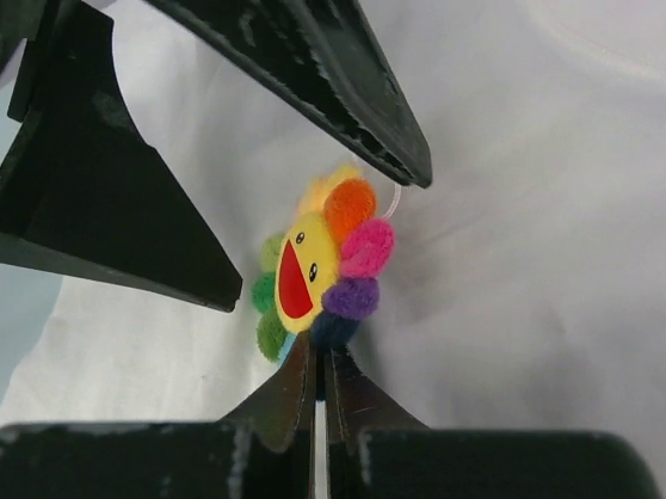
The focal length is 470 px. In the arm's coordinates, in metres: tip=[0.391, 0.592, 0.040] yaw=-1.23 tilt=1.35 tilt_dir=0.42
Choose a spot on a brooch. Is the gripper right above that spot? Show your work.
Brooch: pixel (318, 269)
Where the gripper would land: (321, 342)
Gap right in the image ≈ 0.007 m
Gap up in the image ≈ 0.016 m
Image right, in the arm's axes = (cos(yaw), sin(yaw)) = (cos(-1.23), sin(-1.23)) = (0.334, -0.942)
Image up, in the arm's axes = (-sin(yaw), cos(yaw)) = (0.942, 0.334)
Move = gap right * image right + gap up * image up = 0.007 * (0.334, -0.942) + 0.016 * (0.942, 0.334) = (0.017, -0.001) m
Target = tip + move = (0.391, 0.592) + (0.017, -0.001) = (0.408, 0.591) m
Distance to move = sqrt(0.017^2 + (-0.001)^2) = 0.017 m
Lined up (within 0.02 m)? 0.017 < 0.02, so yes
